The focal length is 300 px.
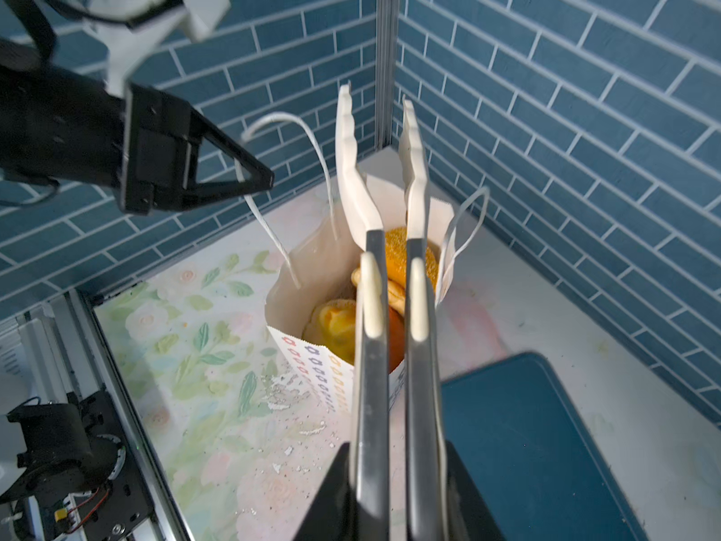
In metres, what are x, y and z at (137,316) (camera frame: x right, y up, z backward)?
(-0.396, -0.080, -0.592)

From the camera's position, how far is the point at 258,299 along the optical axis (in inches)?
23.26

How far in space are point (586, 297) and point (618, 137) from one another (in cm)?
28.6

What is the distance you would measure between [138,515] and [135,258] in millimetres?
422

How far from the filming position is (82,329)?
585 millimetres

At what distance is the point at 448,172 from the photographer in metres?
0.706

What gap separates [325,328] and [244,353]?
0.285m

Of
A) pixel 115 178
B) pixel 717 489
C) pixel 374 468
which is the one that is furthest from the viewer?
pixel 717 489

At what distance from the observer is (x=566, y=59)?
40.8 centimetres

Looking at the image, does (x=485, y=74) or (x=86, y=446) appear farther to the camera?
(x=485, y=74)

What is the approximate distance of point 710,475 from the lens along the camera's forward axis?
411mm

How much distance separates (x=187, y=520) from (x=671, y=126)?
0.795 meters

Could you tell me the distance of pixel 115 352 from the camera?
56.0cm

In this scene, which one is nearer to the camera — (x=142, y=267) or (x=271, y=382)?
(x=271, y=382)

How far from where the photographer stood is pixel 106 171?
0.626 feet

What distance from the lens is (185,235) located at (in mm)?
690

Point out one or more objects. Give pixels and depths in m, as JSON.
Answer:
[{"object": "dark blue tray", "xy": [537, 444], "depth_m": 0.443}]

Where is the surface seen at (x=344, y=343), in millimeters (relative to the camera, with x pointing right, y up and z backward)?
(-15, -71, -311)
